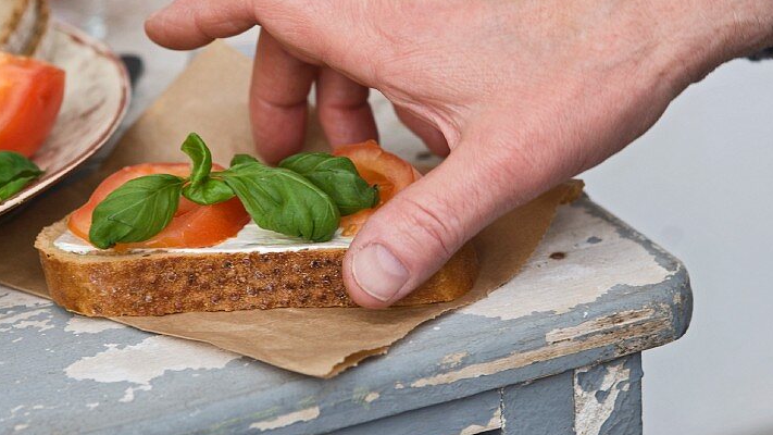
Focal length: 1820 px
### distance from camera to the slice of bread at (217,281)? Roughly is fine. Write numbers in words.
Fifty-six centimetres

### What distance is pixel (15,137) from the camera at? Roughly is fine. Write numbers in words.
Sixty-three centimetres

### What's the camera depth reading for pixel (245,358)? Roughly is fine. Write numbers in words.
Fifty-five centimetres

### how far away is the slice of bread at (217,281) from pixel (140,198)
Roughly is fine. Write numbers in words.
Three centimetres

